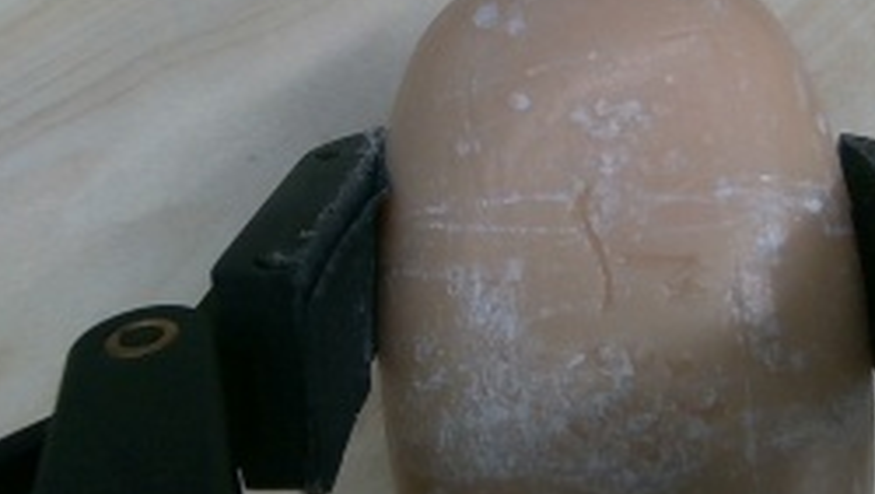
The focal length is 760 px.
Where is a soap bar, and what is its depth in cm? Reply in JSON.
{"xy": [624, 359], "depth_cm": 7.3}
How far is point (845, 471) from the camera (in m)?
0.077
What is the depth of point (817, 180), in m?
0.083
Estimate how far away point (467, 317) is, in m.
0.076
